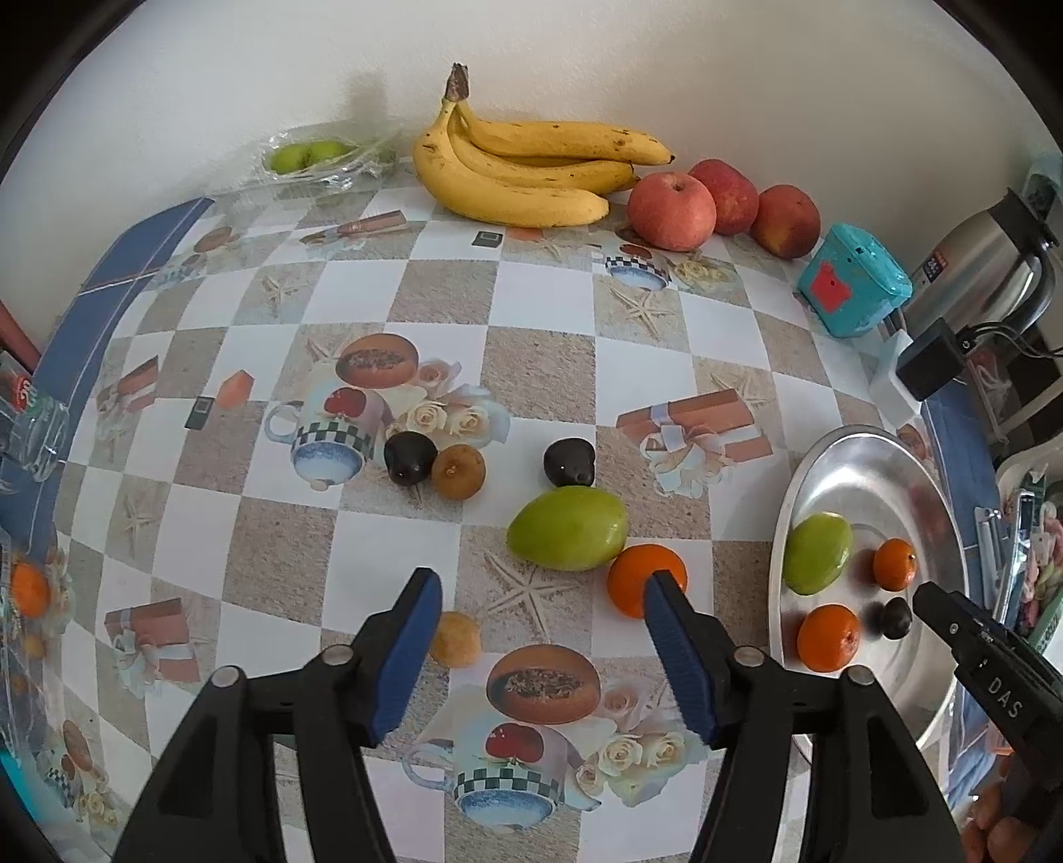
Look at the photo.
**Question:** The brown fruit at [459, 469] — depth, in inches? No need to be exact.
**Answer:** From where the picture was taken, the brown fruit at [459, 469] is about 7 in away.

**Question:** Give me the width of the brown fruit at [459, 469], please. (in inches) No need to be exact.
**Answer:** The width of the brown fruit at [459, 469] is 1 in.

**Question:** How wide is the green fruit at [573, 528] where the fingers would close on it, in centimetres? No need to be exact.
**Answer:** To grasp the green fruit at [573, 528], the gripper must open about 5 cm.

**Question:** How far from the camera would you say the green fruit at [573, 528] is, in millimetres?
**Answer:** The estimated depth of the green fruit at [573, 528] from the camera is 168 mm.

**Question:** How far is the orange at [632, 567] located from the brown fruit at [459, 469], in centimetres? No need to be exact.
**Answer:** The vector from the orange at [632, 567] to the brown fruit at [459, 469] has a length of 9 cm.

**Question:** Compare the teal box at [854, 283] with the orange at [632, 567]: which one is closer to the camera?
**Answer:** Between the teal box at [854, 283] and the orange at [632, 567], the lens is nearest to the orange.

